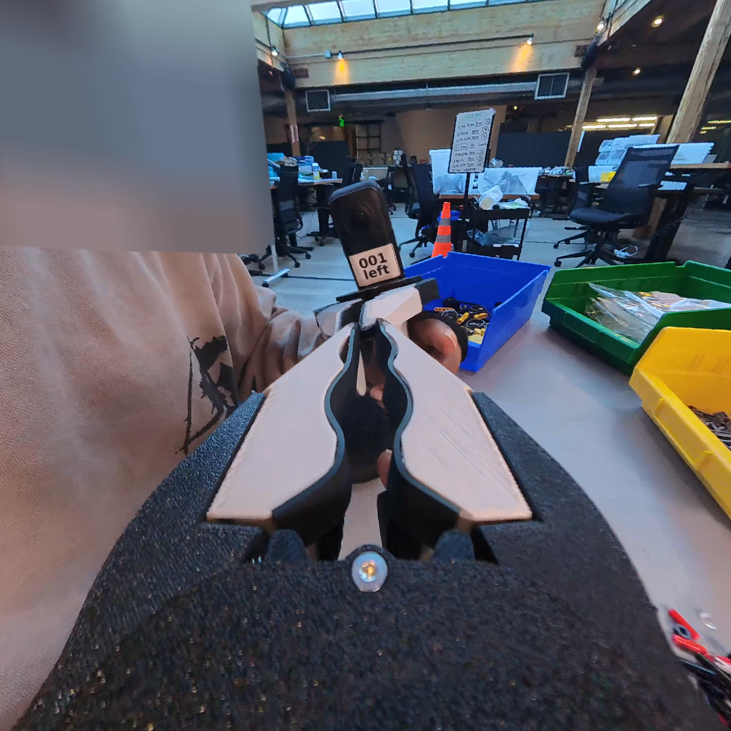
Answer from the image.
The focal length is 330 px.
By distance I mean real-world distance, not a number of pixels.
The direct distance between the spot at pixel <453, 329> and the spot at pixel <276, 343> works out to 241 mm.
The z-distance from the camera to the spot at pixel <306, 479> is 71 mm.
Comparing how far the spot at pixel <416, 436> and the spot at pixel <73, 567> are from the camera, the nearer is the spot at pixel <416, 436>.
